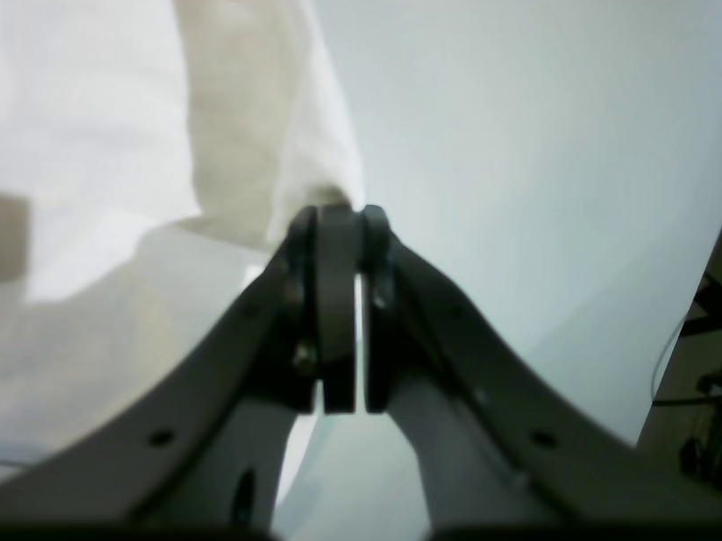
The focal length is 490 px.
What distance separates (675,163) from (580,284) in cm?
11.7

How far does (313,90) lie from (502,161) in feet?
0.351

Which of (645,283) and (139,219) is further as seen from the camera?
(645,283)

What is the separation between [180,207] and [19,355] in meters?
0.068

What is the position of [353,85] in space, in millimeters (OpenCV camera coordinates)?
(-3, -71, 188)

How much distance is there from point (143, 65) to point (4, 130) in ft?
0.143

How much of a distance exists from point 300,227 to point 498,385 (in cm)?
5.6

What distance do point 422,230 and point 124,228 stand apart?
0.398ft

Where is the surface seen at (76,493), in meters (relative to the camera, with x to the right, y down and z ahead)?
(-0.028, 0.022, 0.050)

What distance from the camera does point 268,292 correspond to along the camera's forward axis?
0.089 m

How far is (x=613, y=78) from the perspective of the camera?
269mm

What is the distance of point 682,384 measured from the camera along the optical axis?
374 millimetres

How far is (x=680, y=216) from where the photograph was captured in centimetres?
33.3

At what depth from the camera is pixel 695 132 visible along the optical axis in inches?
12.90

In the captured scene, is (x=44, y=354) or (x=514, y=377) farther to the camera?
(x=44, y=354)

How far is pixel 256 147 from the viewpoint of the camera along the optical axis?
176 mm

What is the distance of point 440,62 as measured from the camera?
0.678 feet

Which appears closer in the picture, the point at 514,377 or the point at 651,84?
the point at 514,377

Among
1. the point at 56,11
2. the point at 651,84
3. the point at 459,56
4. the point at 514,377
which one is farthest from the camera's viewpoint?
the point at 651,84

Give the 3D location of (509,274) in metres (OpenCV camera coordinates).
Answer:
(0.080, 0.002, 0.259)

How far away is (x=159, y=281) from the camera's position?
172 mm

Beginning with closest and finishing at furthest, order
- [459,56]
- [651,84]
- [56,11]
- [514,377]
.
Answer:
[514,377] → [56,11] → [459,56] → [651,84]

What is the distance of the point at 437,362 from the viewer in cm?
7.3
